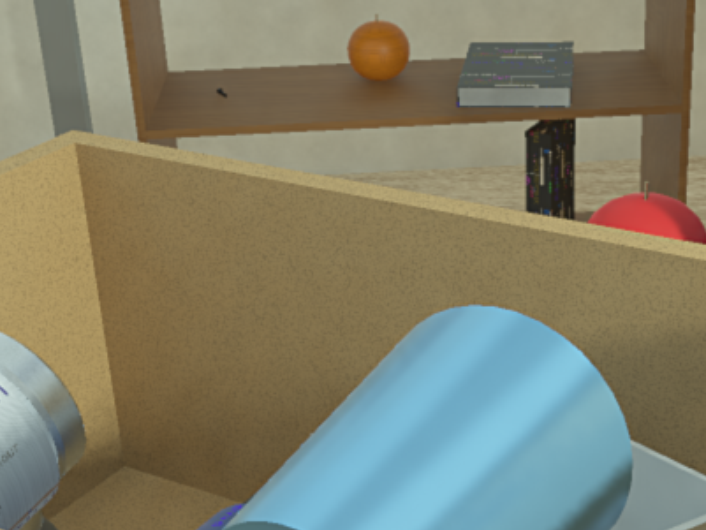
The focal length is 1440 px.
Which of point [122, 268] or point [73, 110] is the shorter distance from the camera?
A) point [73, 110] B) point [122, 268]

B) point [122, 268]

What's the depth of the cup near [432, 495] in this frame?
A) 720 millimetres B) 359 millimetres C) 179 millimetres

B) 359 millimetres

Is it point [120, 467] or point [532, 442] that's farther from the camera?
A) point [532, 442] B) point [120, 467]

B) point [120, 467]

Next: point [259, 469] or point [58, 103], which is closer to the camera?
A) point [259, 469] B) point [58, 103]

A) point [259, 469]

